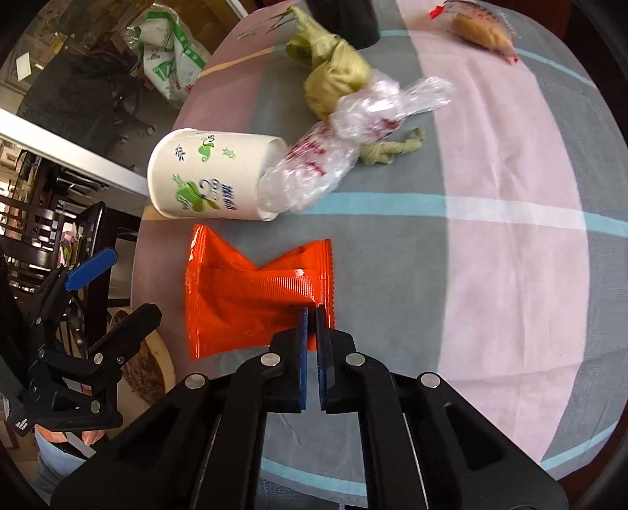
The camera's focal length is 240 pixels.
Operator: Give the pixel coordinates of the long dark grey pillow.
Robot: I can't tell, because I don't see any long dark grey pillow.
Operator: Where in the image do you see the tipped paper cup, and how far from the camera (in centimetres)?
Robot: (204, 176), 12 cm
